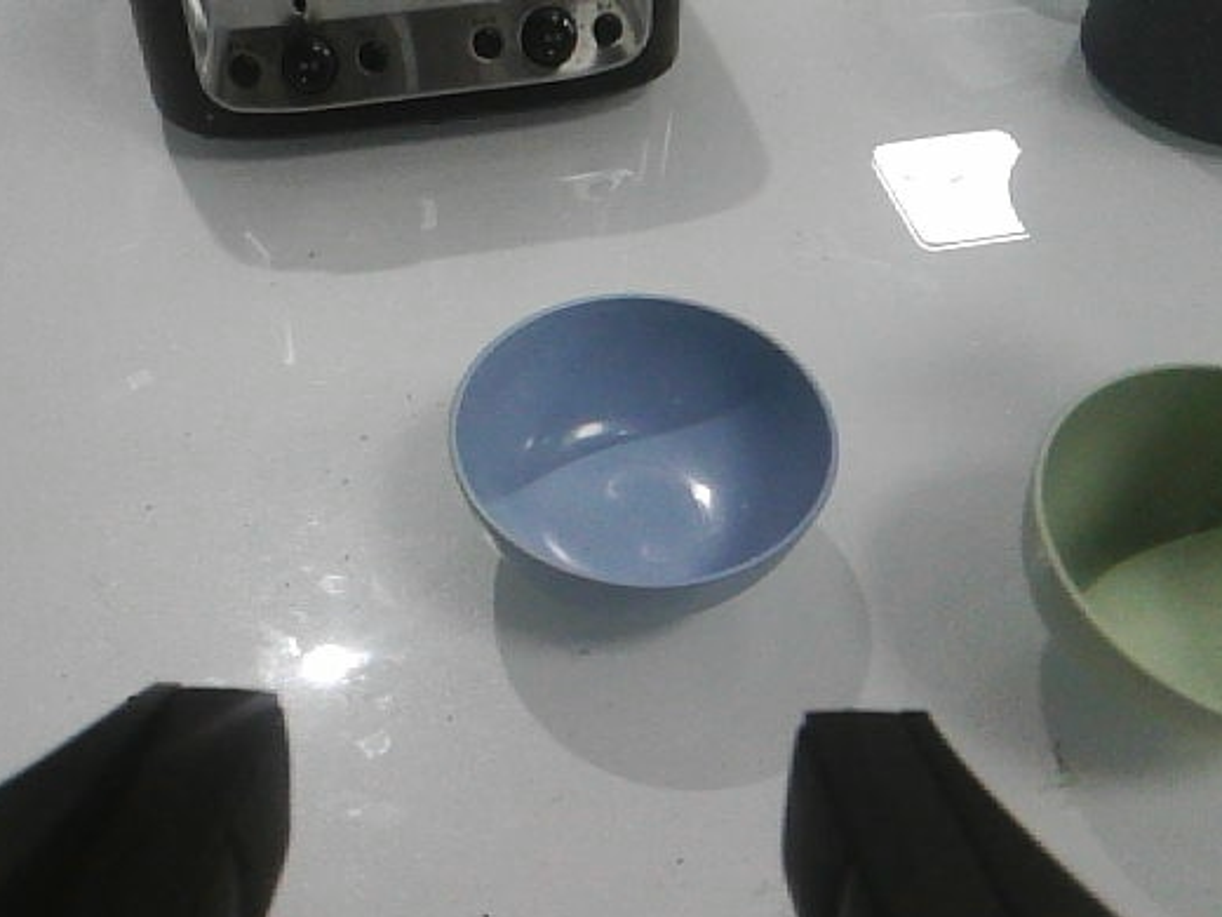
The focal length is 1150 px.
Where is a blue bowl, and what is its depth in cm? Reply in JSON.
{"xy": [645, 445], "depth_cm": 45.8}
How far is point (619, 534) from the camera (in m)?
0.437
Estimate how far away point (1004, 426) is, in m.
0.472
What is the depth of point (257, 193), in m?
0.565
